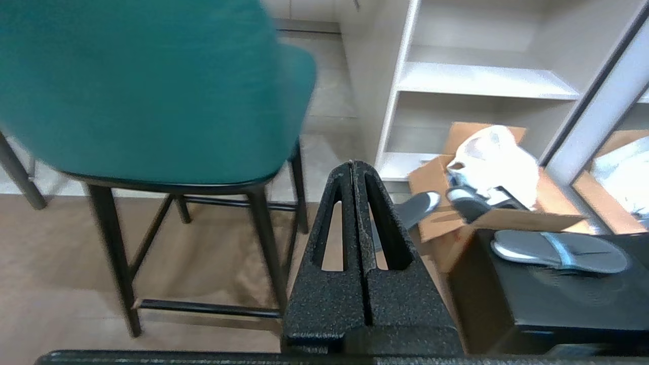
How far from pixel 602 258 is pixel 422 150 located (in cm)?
66.2

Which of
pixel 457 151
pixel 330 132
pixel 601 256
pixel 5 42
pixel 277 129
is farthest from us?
pixel 330 132

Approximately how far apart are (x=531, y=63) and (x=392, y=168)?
592 mm

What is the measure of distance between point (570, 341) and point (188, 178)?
0.822m

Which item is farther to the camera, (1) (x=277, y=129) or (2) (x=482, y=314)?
(2) (x=482, y=314)

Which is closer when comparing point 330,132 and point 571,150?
point 571,150

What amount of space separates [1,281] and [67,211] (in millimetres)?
261

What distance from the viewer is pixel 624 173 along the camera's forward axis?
100.5cm

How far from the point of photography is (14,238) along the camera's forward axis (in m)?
0.994

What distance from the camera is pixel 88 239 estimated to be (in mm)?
1011

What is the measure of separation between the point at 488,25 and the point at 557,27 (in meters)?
0.209

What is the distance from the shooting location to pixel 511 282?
71.1 centimetres

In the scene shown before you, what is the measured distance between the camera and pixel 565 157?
102.9 cm

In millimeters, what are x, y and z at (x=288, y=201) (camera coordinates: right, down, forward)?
(-138, 66, 1192)

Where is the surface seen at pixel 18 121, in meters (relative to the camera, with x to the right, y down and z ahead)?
(-0.340, -0.068, 0.356)

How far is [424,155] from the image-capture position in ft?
4.082

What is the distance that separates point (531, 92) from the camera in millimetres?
948

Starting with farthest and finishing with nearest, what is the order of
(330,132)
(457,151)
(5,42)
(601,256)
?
(330,132) > (457,151) > (601,256) > (5,42)

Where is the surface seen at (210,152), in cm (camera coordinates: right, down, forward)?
(-13.6, -3.7, 38.3)

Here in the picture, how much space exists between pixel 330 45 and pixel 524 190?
176.8 centimetres

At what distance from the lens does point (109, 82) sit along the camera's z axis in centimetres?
30.7

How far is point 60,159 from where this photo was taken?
15.88 inches
